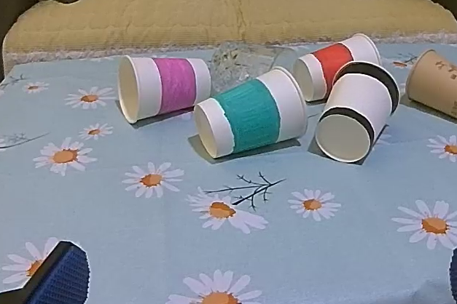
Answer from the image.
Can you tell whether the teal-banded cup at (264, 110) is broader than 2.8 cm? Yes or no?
yes
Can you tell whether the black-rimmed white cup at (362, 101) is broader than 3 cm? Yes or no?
yes
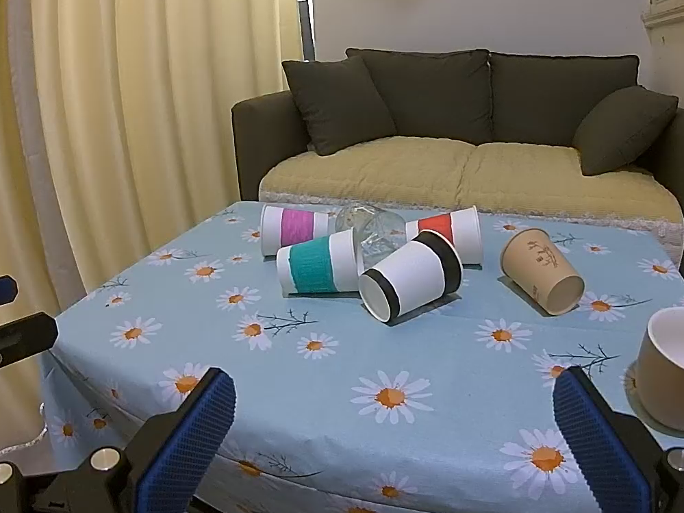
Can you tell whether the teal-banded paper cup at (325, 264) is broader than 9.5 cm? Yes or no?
no
